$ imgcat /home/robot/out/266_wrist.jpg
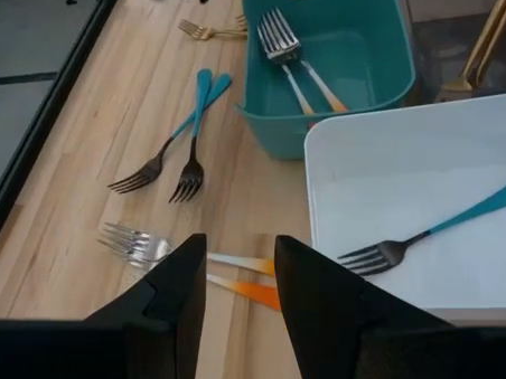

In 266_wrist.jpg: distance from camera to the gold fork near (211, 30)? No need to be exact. 20 inches.
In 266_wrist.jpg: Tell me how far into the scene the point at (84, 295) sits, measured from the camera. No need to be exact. 13 inches.
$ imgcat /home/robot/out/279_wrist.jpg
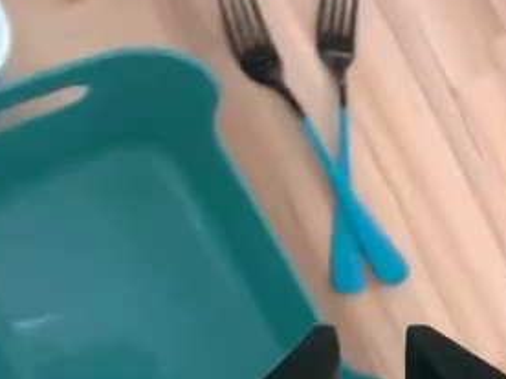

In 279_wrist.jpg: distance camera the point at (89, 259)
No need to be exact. 12 inches.
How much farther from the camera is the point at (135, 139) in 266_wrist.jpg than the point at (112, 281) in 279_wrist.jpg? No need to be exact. 5 inches.
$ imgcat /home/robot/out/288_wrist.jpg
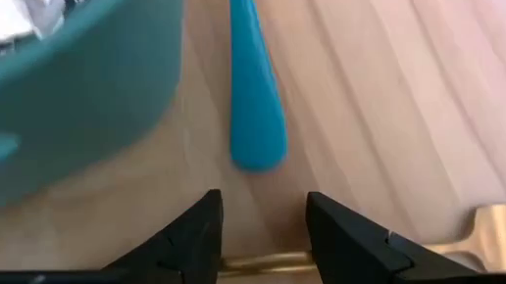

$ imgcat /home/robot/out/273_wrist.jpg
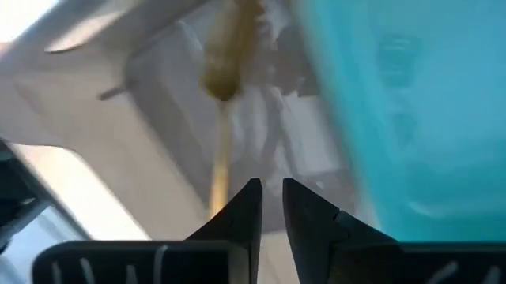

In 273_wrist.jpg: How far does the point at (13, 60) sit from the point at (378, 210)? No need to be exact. 12 inches.
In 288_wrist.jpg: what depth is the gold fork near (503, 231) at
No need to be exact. 4 inches.
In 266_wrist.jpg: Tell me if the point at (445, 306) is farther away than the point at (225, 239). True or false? False.
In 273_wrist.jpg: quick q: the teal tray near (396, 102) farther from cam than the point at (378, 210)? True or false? False.
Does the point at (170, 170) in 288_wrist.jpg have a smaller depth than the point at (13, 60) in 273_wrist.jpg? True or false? True.
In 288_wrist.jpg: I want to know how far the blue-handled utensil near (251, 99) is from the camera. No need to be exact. 4 inches.
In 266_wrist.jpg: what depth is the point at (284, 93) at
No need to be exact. 16 inches.
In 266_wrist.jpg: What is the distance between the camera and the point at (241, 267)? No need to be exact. 13 inches.
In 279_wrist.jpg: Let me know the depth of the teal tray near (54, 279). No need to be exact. 12 inches.
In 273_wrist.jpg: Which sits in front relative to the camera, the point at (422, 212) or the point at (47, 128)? The point at (422, 212).
